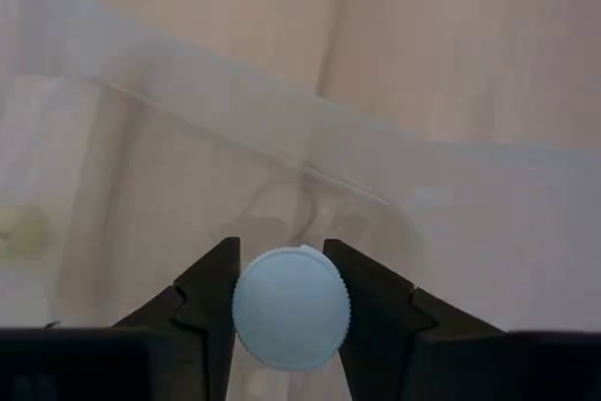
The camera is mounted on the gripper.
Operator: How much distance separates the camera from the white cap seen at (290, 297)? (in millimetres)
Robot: 82
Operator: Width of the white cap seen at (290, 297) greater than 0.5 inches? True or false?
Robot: true
